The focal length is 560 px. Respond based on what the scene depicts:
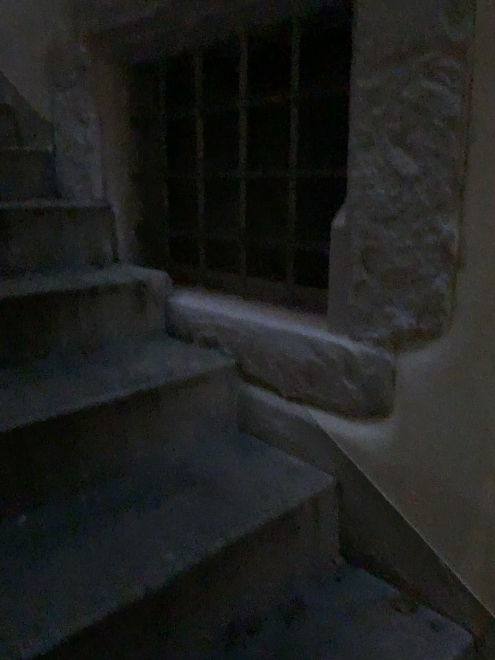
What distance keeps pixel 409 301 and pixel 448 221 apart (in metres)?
0.16

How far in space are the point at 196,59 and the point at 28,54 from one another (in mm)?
720

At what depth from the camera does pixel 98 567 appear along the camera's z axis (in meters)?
0.88

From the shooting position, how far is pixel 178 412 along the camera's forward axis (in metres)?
1.26

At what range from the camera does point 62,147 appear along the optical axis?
1885 millimetres

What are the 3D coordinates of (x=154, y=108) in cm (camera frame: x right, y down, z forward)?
(-29, -67, 173)

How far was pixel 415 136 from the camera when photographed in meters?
0.93

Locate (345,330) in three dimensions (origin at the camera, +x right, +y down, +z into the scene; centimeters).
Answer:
(20, 1, 113)

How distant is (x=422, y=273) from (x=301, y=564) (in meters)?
0.62

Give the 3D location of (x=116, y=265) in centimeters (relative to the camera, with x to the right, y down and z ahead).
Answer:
(-36, -16, 154)

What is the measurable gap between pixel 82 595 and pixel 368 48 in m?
1.01

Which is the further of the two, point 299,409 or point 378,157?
point 299,409

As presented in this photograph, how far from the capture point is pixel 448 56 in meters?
0.87

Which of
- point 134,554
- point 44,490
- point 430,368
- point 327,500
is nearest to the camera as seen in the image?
point 134,554

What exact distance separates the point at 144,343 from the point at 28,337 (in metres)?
0.28

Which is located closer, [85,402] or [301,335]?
[85,402]

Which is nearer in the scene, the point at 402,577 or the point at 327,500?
the point at 402,577

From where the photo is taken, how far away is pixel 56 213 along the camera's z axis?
1.65m

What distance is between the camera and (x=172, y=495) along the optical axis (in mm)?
1085

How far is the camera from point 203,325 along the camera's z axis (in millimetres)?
1437

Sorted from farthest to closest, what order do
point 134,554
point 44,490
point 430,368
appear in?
1. point 44,490
2. point 430,368
3. point 134,554

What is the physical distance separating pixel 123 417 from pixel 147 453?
0.11 metres

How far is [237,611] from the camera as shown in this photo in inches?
39.6
